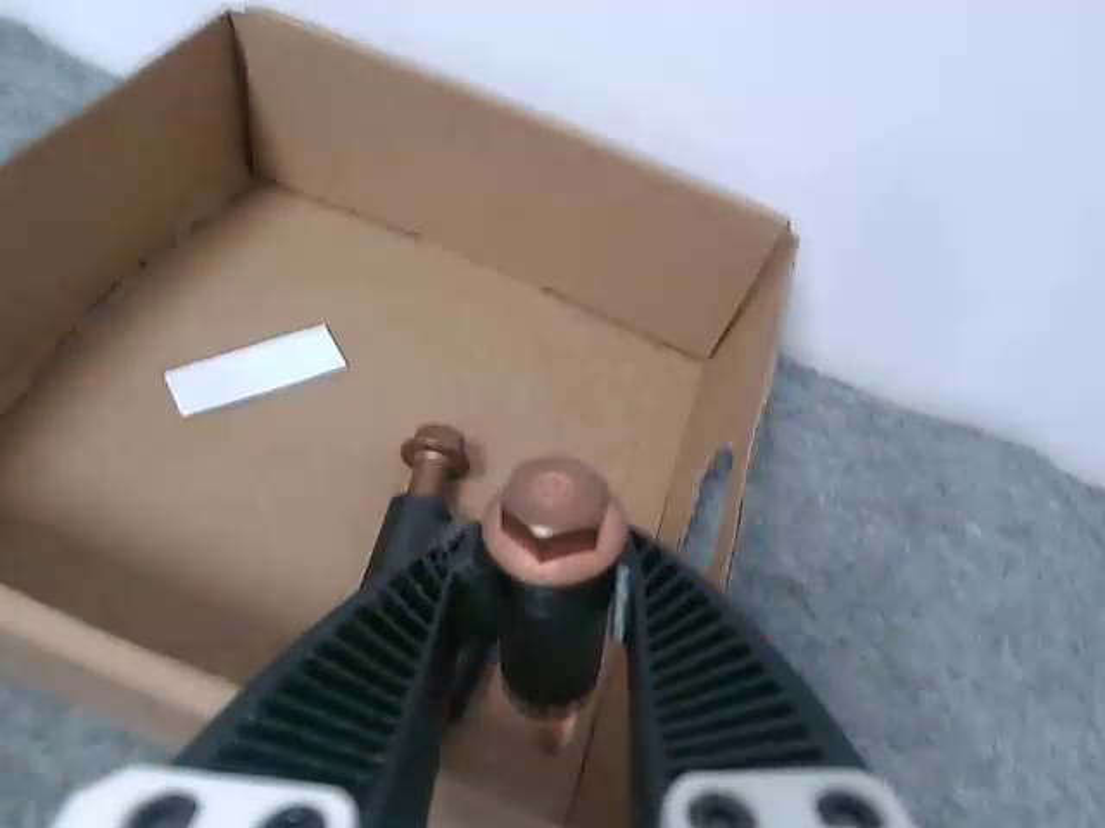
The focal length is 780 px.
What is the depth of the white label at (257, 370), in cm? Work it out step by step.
True size ~ 5.1 cm
Edges: (171, 396), (339, 346)
Size in pixels = sqrt((339 - 171)**2 + (396 - 346)**2) = 175 px
Distance from the camera = focal length * true size / size in pixels = 780 * 5.1 / 175 = 22.7 cm
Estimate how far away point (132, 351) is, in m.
0.23
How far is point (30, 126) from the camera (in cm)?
28.1
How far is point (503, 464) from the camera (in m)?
0.24
